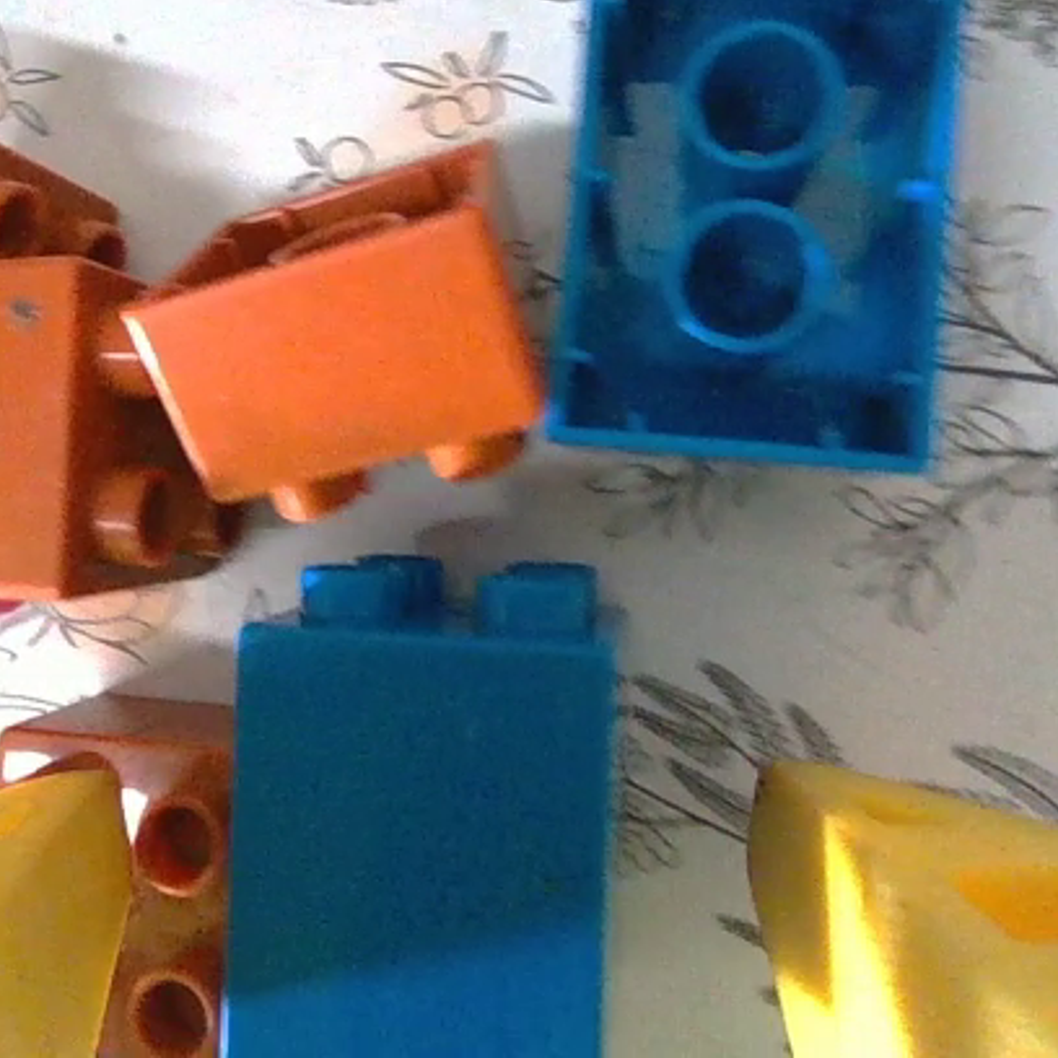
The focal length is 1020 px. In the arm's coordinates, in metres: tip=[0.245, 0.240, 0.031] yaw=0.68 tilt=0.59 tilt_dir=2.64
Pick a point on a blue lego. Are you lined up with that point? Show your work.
Blue lego: pixel (768, 112)
Going straight down, the gripper lands at: (440, 820)
Error right in the image: about 0.033 m
Error up in the image: about 0.065 m
Image right, in the arm's axes = (cos(yaw), sin(yaw)) = (cos(0.68), sin(0.68)) = (0.778, 0.629)
Image up, in the arm's axes = (-sin(yaw), cos(yaw)) = (-0.629, 0.778)
Move = error right * image right + error up * image up = 0.033 * (0.778, 0.629) + 0.065 * (-0.629, 0.778) = (-0.015, 0.071) m
Target = tip + move = (0.245, 0.240) + (-0.015, 0.071) = (0.230, 0.311) m
Distance to move = sqrt((-0.015)^2 + 0.071^2) = 0.073 m
Lined up (within 0.02 m)? 0.073 >= 0.02, so no
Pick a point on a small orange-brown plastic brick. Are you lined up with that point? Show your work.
Small orange-brown plastic brick: pixel (335, 338)
Going straight down, the gripper lands at: (440, 820)
Error right in the image: about -0.004 m
Error up in the image: about 0.043 m
Image right, in the arm's axes = (cos(yaw), sin(yaw)) = (cos(0.68), sin(0.68)) = (0.778, 0.629)
Image up, in the arm's axes = (-sin(yaw), cos(yaw)) = (-0.629, 0.778)
Move = error right * image right + error up * image up = -0.004 * (0.778, 0.629) + 0.043 * (-0.629, 0.778) = (-0.030, 0.031) m
Target = tip + move = (0.245, 0.240) + (-0.030, 0.031) = (0.215, 0.271) m
Distance to move = sqrt((-0.030)^2 + 0.031^2) = 0.043 m
Lined up (within 0.02 m)? 0.043 >= 0.02, so no
